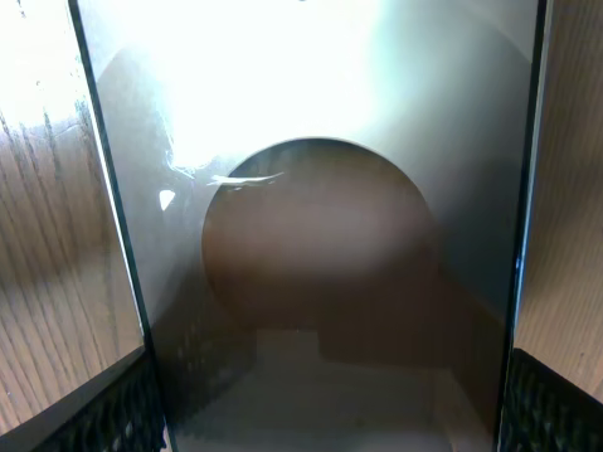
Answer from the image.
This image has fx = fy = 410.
Query: Along the viewing direction, how far away is the spot at pixel (106, 132)?
Result: Roughly 76mm.
Query: How long would a straight line from the spot at pixel (340, 53) to the spot at pixel (135, 37) be?
Result: Roughly 35mm.
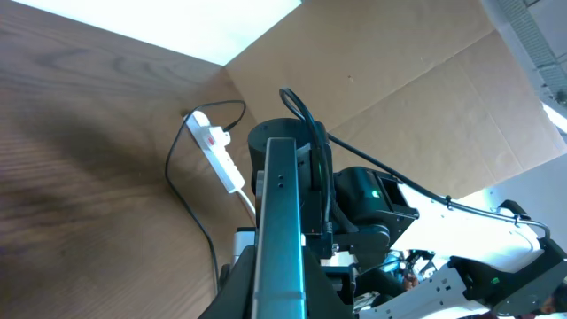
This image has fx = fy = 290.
Query: Along the viewing direction, how far away is the spot at pixel (301, 66)?
Result: Roughly 970mm.
Query: How long would a straight line from the spot at pixel (447, 128) to the spot at pixel (272, 92) be?
Result: Roughly 579mm.
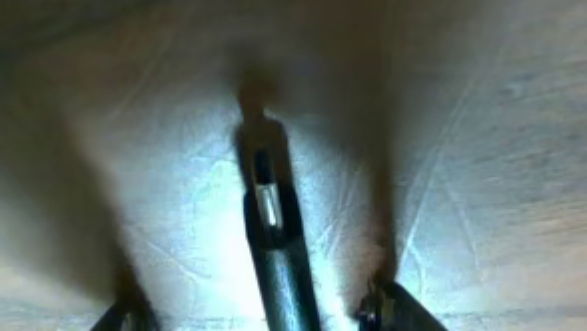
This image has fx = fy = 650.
Query: Along the viewing direction, how far away is the spot at pixel (546, 38)?
Result: Roughly 70mm.
Query: How long would a straight line from the spot at pixel (70, 208) to the spot at pixel (302, 306) be?
Result: Roughly 35mm.
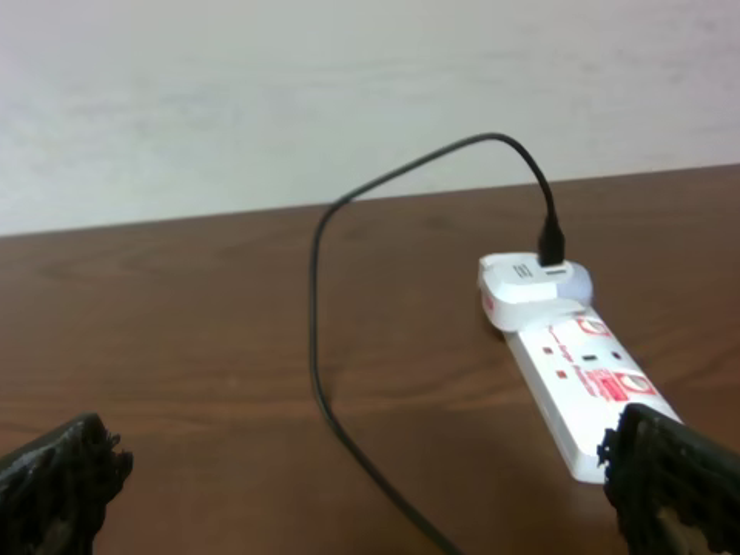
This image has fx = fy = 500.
Query: Along the viewing direction, how far away is the spot at pixel (282, 161)?
Result: Roughly 580mm.
Query: How long would a straight line from the spot at pixel (454, 467) to the spot at pixel (304, 457) be?
Result: Roughly 86mm.
